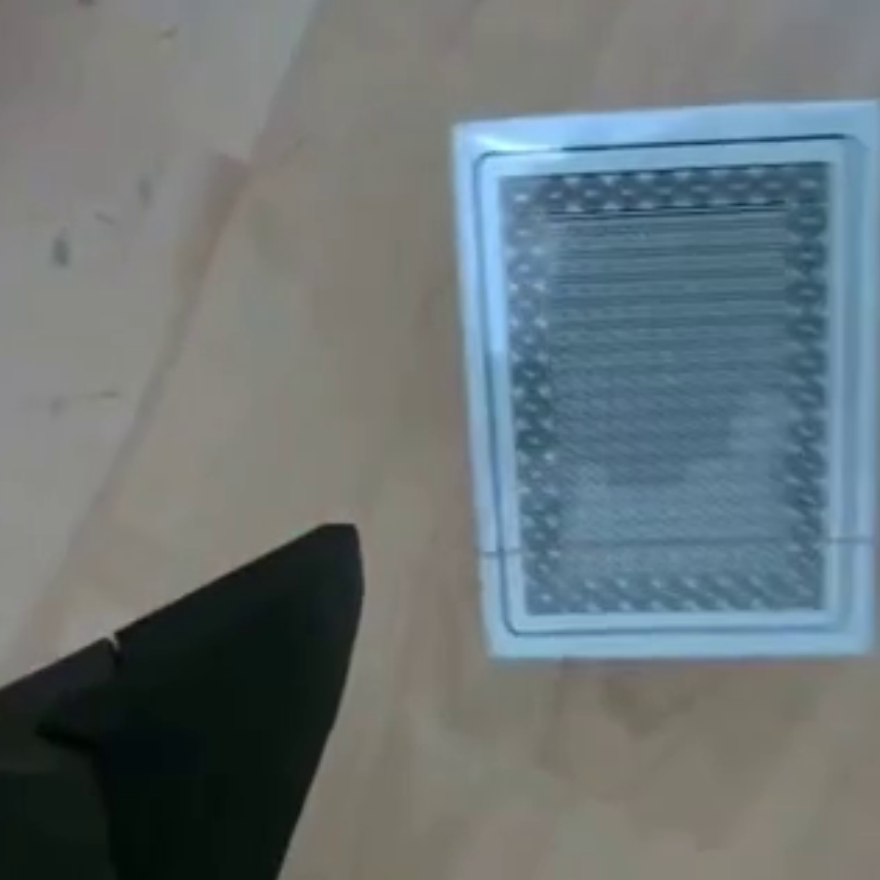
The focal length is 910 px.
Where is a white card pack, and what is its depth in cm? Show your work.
Position in the image: (675, 385)
Endpoints: (669, 109), (676, 655)
Span in pixels = sqrt((676 - 669)**2 + (655 - 109)**2) = 546 px
True span ~ 9.1 cm
Distance = focal length * true span / span in pixels = 910 * 9.1 / 546 = 15.2 cm
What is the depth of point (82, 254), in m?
0.166
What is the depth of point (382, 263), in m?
0.162
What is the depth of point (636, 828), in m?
0.187
